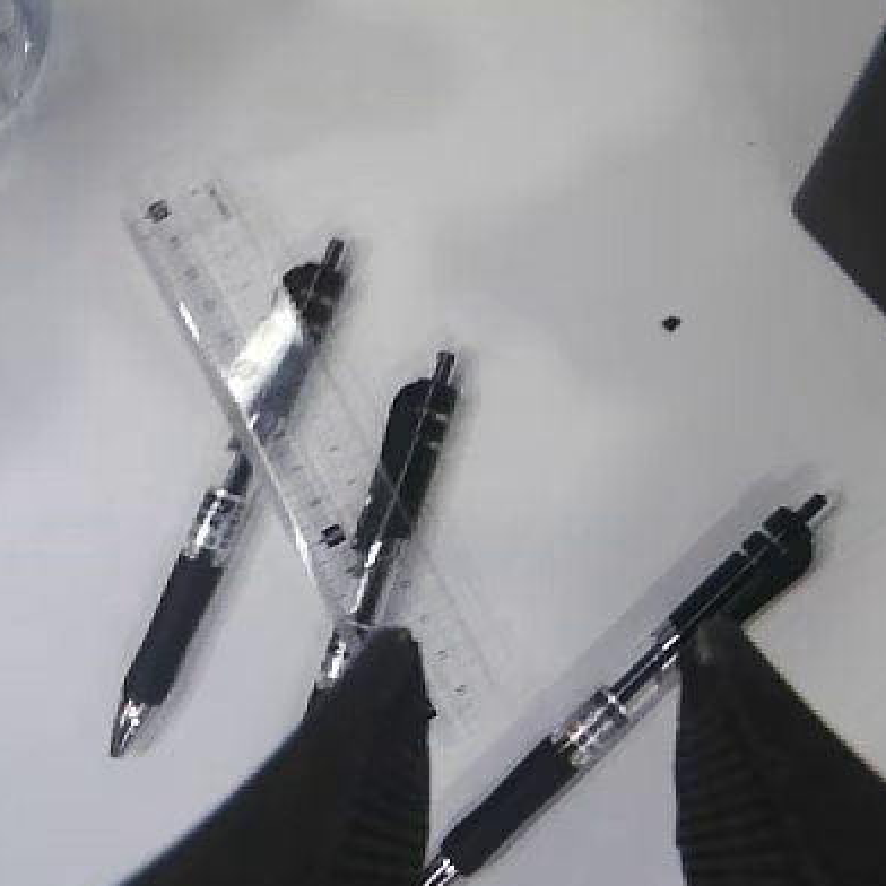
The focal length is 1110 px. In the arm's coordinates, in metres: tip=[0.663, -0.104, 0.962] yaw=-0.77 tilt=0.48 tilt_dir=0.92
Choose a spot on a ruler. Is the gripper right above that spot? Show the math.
Ruler: at (204, 247)
Going straight down, the gripper lands at: (576, 553)
Offset right in the image: about -0.103 m
Offset up in the image: about 0.084 m
Image right, in the arm's axes = (cos(yaw), sin(yaw)) = (cos(-0.77), sin(-0.77)) = (0.718, -0.696)
Image up, in the arm's axes = (-sin(yaw), cos(yaw)) = (0.696, 0.718)
Move = offset right * image right + offset up * image up = -0.103 * (0.718, -0.696) + 0.084 * (0.696, 0.718) = (-0.015, 0.132) m
New position = tip + move = (0.663, -0.104) + (-0.015, 0.132) = (0.648, 0.028) m
Distance to move = sqrt((-0.015)^2 + 0.132^2) = 0.133 m
Lined up (within 0.02 m)? 0.133 >= 0.02, so no
